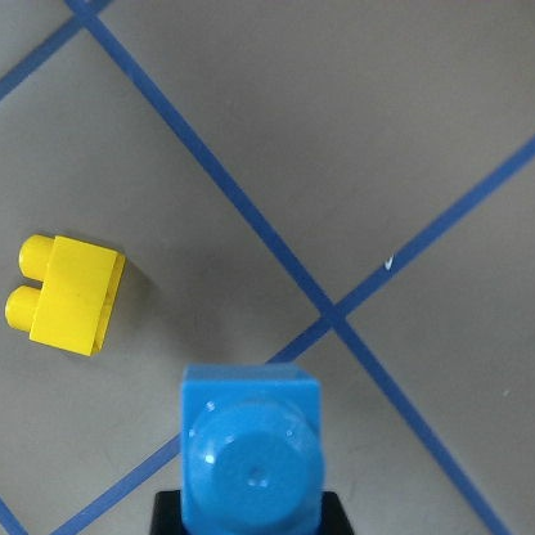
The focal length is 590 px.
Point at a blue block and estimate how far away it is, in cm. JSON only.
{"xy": [250, 436], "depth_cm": 13.2}
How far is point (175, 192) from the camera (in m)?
0.39
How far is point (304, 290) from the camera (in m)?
0.39
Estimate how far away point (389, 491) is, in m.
0.40
